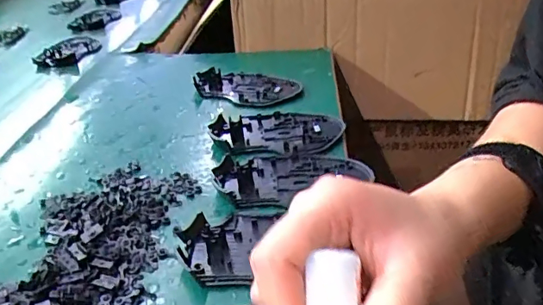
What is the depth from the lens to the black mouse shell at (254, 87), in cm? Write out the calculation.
Edges: (192, 77), (300, 93)
Real size across the view ≈ 11.8 cm
Size in pixels = √((300 - 192)² + (93 - 77)²) = 109 px
Focal length ≈ 480 px
Distance from the camera = focal length × real size / size in pixels = 480 × 11.8 / 109 = 52.0 cm
